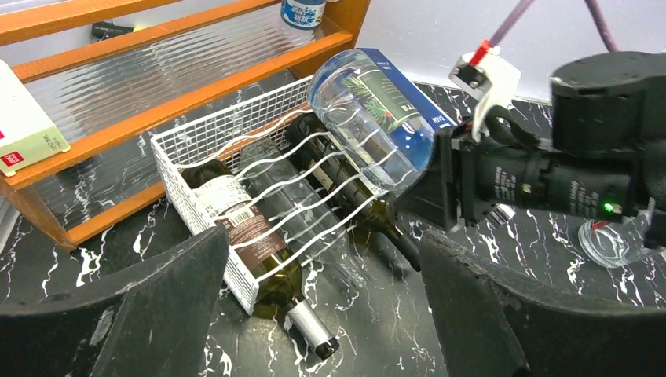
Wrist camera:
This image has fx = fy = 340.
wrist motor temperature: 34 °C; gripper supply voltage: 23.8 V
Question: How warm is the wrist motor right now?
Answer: The wrist motor is at 34 °C.

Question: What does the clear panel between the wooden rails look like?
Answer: It has a ribbed texture of narrow parallel ridges.

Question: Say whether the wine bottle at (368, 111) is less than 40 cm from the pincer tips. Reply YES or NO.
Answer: YES

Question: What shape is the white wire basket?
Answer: Rectangular

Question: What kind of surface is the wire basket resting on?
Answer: It rests on a dark, marble-look surface.

